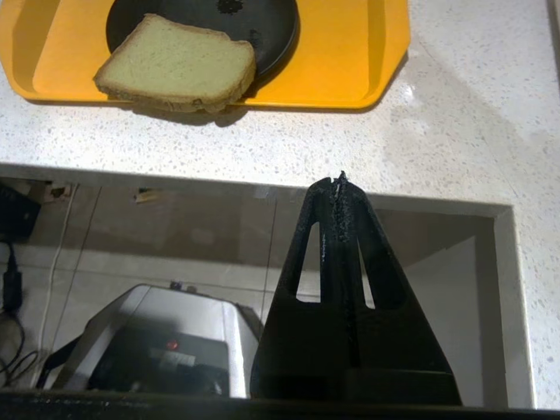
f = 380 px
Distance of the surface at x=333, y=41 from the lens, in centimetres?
Approx. 38.1 cm

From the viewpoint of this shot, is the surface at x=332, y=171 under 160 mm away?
No

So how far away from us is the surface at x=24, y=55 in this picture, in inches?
Approx. 15.7 in

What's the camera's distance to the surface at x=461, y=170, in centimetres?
Approx. 32.3 cm

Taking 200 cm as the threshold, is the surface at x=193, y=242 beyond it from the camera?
No

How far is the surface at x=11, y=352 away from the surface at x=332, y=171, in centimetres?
Approx. 125.1 cm

